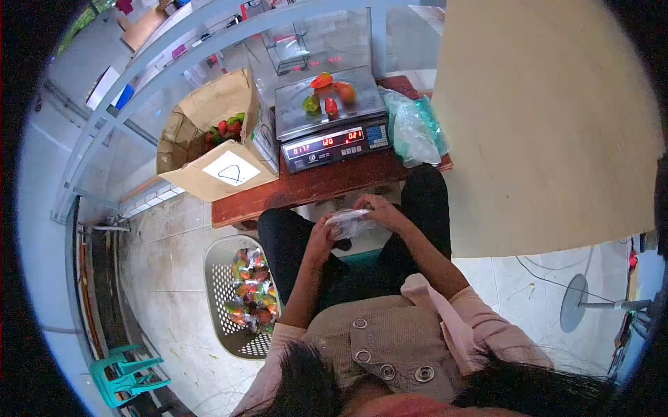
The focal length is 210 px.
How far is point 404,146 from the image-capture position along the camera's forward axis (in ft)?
2.003

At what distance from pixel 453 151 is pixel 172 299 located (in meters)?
1.862

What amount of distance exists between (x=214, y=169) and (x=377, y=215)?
44.5 cm

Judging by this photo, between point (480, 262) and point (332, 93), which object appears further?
point (480, 262)

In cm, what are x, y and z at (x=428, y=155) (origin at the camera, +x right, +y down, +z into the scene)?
(26.5, -15.3, 61.5)

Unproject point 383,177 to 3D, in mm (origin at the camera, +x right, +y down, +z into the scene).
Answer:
(124, -83, 645)

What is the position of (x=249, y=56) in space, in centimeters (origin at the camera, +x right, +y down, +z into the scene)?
(-161.5, -256.0, 276.7)

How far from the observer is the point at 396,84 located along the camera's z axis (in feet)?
2.351

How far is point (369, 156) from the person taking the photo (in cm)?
64.4

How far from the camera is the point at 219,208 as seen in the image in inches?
27.11

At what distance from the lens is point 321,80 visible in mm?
594

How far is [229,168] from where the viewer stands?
0.530 meters

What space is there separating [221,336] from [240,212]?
20.17 inches

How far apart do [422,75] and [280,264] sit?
1.413 m

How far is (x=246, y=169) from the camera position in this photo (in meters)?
0.563

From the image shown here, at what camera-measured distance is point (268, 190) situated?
27.15 inches

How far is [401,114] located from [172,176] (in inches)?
27.95

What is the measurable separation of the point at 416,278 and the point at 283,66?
13.488 feet

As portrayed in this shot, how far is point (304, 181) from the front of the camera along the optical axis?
675 millimetres
